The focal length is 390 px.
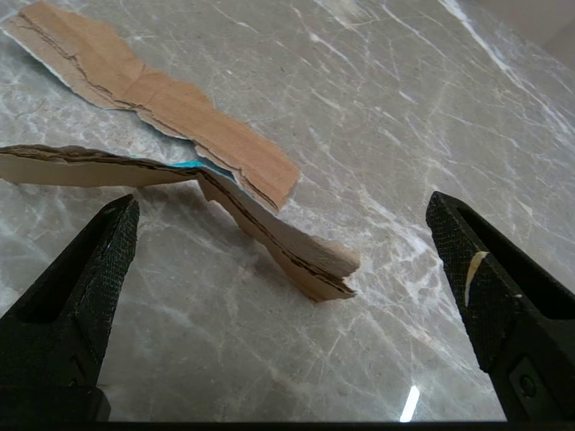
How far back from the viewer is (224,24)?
0.216 m

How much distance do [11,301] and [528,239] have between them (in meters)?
0.241

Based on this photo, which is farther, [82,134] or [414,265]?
[414,265]

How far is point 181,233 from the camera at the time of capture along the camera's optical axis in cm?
14.4

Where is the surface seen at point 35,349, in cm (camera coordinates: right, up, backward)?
(-4.4, -2.3, -6.3)

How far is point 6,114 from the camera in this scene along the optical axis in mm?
140

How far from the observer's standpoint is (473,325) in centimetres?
9.7

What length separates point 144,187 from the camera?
14.7 cm

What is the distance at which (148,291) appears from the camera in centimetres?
12.9

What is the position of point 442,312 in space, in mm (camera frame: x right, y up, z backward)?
(66, -42, -174)

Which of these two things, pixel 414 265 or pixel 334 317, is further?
pixel 414 265

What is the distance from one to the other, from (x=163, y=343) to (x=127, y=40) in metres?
0.145

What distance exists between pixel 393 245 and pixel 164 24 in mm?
160

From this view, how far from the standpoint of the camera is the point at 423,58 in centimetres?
28.0

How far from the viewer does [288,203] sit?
17.0 centimetres

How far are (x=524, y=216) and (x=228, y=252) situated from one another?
0.178 m

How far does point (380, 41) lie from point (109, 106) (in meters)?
0.191

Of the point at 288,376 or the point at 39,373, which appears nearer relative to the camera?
the point at 39,373

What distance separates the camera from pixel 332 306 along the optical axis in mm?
154

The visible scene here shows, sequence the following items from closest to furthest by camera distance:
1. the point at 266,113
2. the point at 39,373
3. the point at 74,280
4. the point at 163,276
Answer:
the point at 39,373 < the point at 74,280 < the point at 163,276 < the point at 266,113

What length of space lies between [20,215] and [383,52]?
0.234 m

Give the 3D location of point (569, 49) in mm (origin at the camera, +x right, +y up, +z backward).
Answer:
(232, 137, -344)

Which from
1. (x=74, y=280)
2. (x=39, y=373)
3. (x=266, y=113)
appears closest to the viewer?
(x=39, y=373)
